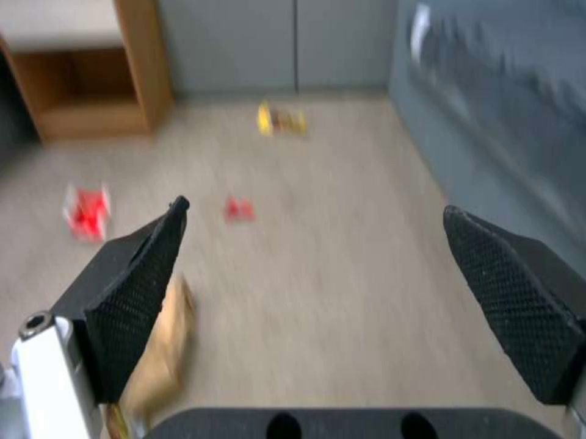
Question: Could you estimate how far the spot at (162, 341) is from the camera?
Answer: It's about 461 mm away.

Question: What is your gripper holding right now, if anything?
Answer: Nothing

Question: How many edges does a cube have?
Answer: Twelve

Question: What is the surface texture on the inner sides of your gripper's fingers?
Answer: A fine, mesh-like texture

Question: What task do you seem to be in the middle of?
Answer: Perhaps picking up items from the floor

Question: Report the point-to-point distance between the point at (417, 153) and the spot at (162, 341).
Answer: They're about 772 mm apart.

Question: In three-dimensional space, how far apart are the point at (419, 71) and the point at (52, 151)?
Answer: Roughly 1171 mm in a straight line.

